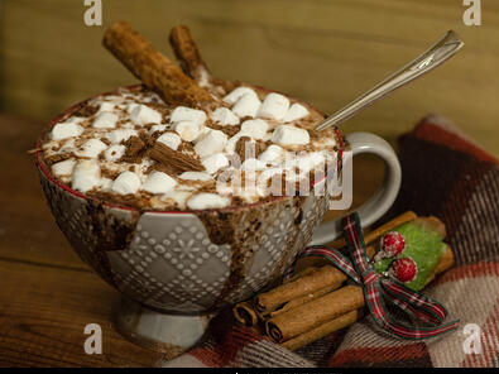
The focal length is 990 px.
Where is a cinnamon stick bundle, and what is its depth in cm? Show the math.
Position in the image: (320, 295)
Edges: (257, 327), (444, 229)
Size in the image = √((444 − 257)² + (327 − 229)²) = 211 px
Actual size ≈ 8.3 cm
Depth = focal length × actual size / size in the image = 990 × 8.3 / 211 = 38.9 cm
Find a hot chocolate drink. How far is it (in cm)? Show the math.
Position in the image: (188, 147)
Edges: (42, 149), (337, 142)
Size in the image = √((337 − 42)² + (149 − 142)²) = 295 px
Actual size ≈ 11.0 cm
Depth = focal length × actual size / size in the image = 990 × 11.0 / 295 = 36.9 cm
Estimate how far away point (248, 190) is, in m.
0.348
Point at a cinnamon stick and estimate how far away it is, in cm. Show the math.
Position in the image: (153, 66)
Edges: (106, 30), (204, 102)
Size in the image = √((204 − 106)² + (102 − 30)²) = 122 px
Actual size ≈ 5.1 cm
Depth = focal length × actual size / size in the image = 990 × 5.1 / 122 = 41.4 cm
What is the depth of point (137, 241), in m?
0.342
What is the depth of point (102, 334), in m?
0.393
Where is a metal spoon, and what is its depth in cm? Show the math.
Position in the image: (399, 77)
Edges: (316, 129), (460, 39)
Size in the image = √((460 − 316)² + (129 − 39)²) = 170 px
Actual size ≈ 6.7 cm
Depth = focal length × actual size / size in the image = 990 × 6.7 / 170 = 39.0 cm
